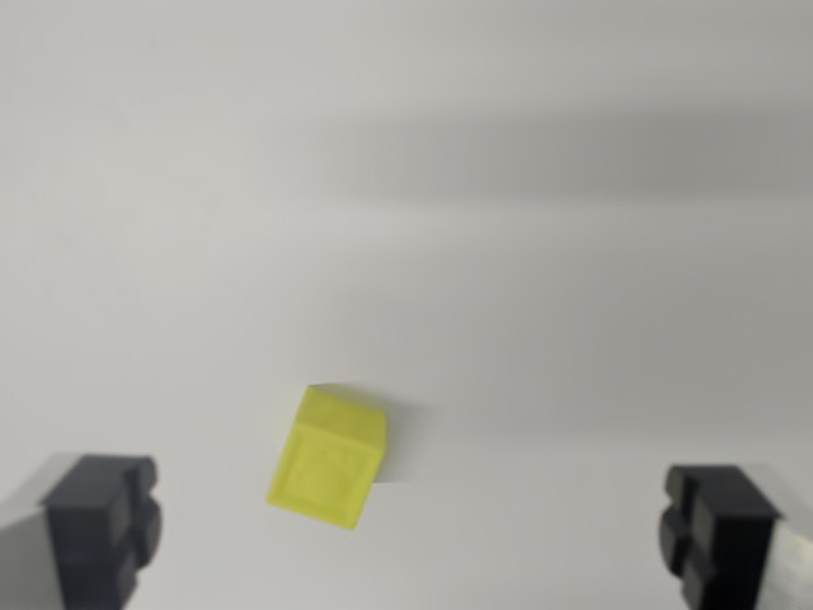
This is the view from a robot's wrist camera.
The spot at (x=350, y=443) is 5.1 cm above the table.
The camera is 38.6 cm above the table.
